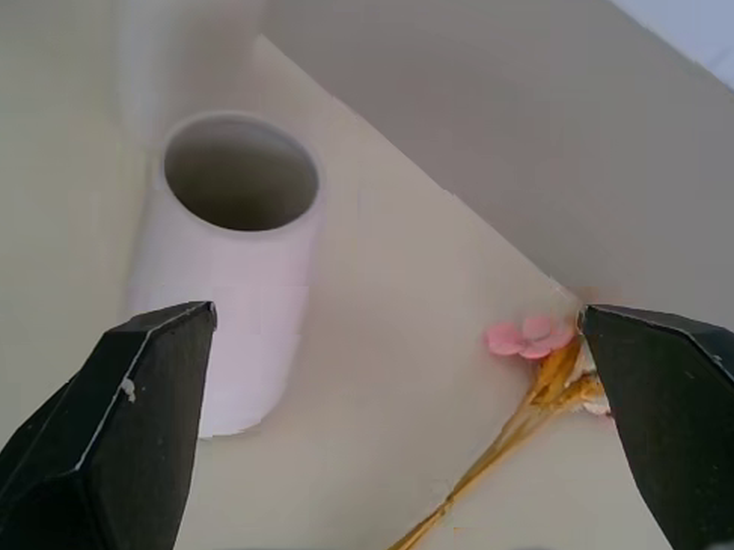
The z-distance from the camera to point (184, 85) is 321 mm.
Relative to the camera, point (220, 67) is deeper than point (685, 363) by 247 mm.
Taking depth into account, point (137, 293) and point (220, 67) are 153 mm apart.
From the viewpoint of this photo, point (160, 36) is 293 mm away.
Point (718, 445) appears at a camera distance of 71 mm.
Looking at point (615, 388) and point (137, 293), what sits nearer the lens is point (615, 388).
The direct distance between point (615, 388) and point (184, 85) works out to 292 mm.
